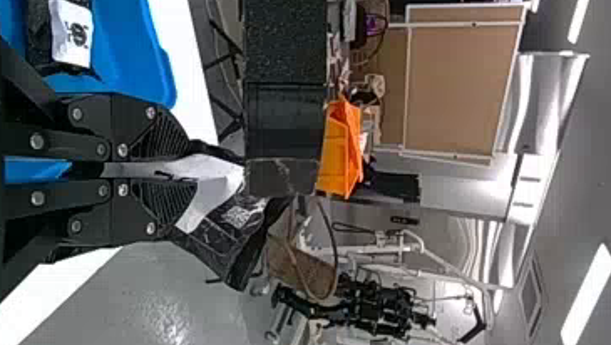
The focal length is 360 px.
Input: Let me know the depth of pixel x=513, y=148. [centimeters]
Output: 402.4 cm
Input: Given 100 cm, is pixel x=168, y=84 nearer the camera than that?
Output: yes
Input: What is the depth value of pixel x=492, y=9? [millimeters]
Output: 2827 mm
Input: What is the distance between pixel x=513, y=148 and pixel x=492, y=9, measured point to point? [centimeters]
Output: 178.4 cm
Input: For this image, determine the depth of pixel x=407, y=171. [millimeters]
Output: 5276 mm
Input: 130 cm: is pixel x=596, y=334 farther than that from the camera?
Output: yes
